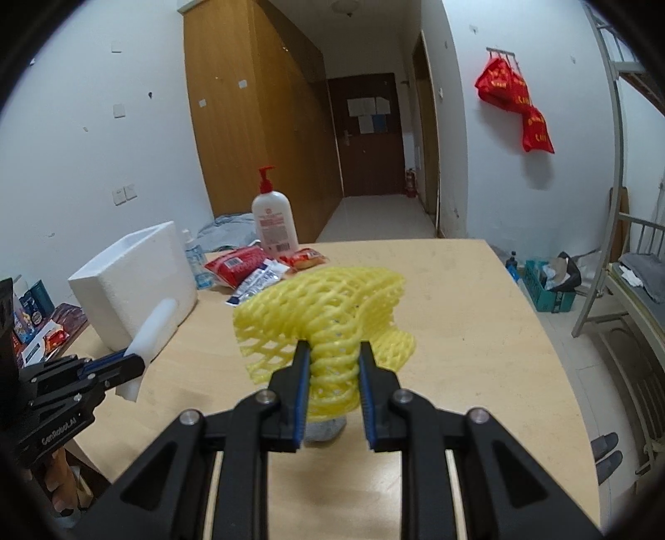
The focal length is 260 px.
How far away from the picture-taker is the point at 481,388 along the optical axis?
21.5 cm

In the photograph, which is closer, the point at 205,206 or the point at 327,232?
the point at 205,206

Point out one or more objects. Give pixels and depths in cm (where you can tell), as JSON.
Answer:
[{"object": "yellow foam net", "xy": [328, 307]}, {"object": "strip", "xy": [153, 327], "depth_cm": 17.1}]

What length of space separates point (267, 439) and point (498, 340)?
30.3cm

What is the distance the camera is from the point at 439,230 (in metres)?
2.28

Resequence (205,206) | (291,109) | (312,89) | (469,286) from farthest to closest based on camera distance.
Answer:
(312,89) > (291,109) > (205,206) > (469,286)

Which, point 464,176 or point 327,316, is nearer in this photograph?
point 327,316

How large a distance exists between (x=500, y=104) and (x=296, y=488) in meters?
1.71

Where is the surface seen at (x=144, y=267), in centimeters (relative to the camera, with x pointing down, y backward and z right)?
(-2.3, -30.5, -28.2)

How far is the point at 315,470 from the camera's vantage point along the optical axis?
0.18 metres

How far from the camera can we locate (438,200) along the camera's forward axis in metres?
2.13

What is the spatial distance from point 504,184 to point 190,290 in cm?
167.2

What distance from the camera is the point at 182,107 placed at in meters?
1.30

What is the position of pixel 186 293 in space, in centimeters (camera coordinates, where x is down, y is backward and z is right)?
(1.9, -40.2, -26.2)

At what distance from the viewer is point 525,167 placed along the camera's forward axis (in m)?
1.12

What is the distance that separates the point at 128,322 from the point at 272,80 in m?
2.01

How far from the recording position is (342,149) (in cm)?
367.7

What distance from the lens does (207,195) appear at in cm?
176.1
